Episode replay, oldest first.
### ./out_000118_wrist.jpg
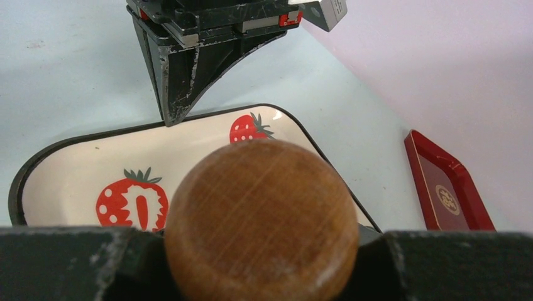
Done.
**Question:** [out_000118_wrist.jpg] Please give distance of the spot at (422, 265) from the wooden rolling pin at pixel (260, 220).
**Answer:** It comes to 0.032 m.

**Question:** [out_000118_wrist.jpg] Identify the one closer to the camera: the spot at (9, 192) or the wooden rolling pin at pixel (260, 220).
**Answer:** The wooden rolling pin at pixel (260, 220).

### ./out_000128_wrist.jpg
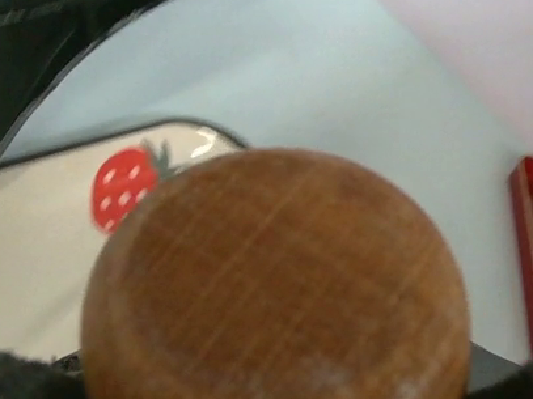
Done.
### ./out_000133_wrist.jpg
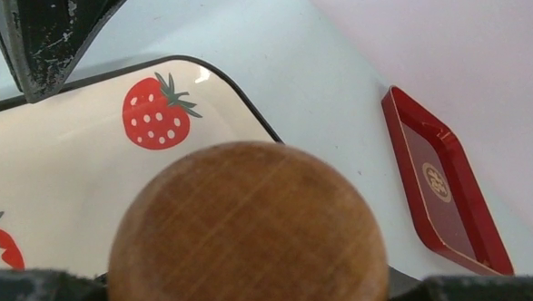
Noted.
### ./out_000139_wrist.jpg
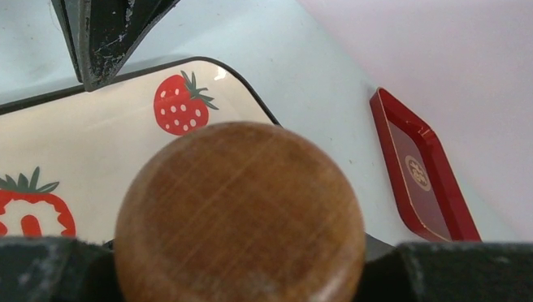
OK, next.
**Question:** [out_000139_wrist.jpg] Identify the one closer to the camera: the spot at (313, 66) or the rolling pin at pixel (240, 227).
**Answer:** Looks like the rolling pin at pixel (240, 227).

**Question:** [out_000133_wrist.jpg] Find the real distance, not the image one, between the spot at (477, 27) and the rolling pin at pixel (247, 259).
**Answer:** They're about 0.558 m apart.

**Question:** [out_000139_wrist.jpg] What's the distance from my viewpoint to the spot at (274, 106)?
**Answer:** The camera is 0.350 m from the spot at (274, 106).

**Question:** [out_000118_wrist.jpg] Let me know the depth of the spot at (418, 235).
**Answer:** 0.042 m from the camera.

